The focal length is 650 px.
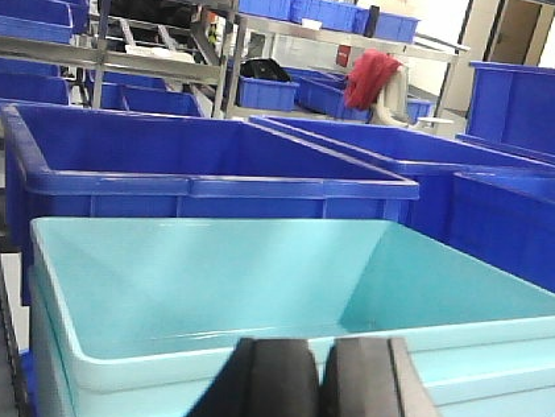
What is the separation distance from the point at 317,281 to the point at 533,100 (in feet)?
2.532

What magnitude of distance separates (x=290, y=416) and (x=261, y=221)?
19.00 inches

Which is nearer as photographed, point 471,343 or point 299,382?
point 299,382

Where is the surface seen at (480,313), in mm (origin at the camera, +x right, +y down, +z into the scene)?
(163, 84, 516)

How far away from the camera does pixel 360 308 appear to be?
63.4 cm

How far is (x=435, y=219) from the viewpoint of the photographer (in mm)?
870

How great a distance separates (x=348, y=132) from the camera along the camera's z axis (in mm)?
1192

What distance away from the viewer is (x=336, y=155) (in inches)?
30.95

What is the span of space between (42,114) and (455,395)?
0.691 m

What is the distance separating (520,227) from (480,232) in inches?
2.93

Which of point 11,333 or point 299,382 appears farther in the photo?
point 11,333

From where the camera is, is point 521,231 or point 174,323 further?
point 521,231

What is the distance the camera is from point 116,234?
522 millimetres

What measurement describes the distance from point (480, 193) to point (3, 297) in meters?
0.547

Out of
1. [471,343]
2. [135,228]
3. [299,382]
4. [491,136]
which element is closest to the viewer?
[299,382]

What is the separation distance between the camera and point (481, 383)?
0.410 m

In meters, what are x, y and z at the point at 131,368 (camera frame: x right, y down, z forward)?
(-0.068, 0.074, 0.308)

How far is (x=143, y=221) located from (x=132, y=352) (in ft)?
0.377

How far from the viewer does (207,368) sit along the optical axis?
1.080ft

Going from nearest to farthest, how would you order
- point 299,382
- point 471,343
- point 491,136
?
point 299,382 < point 471,343 < point 491,136

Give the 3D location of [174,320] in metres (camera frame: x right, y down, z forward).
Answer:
(-0.091, 0.099, 0.585)

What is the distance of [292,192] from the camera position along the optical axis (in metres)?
0.590

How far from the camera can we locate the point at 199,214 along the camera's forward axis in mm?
572
